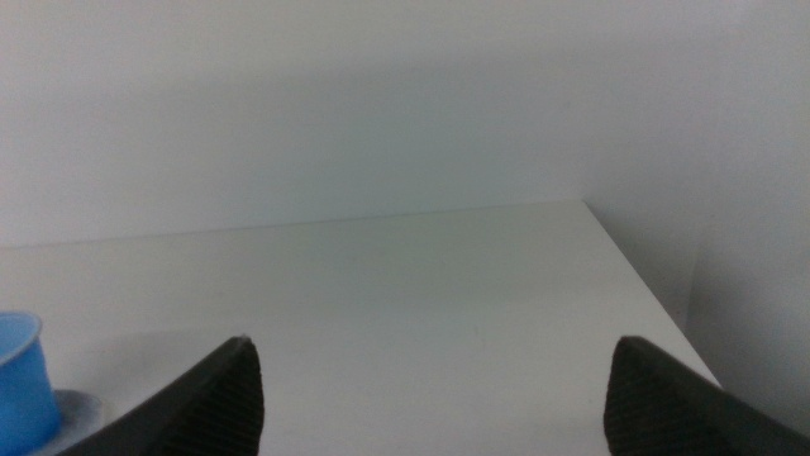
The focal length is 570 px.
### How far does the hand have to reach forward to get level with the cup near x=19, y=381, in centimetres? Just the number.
18.5

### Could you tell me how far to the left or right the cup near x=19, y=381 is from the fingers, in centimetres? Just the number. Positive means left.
23.5

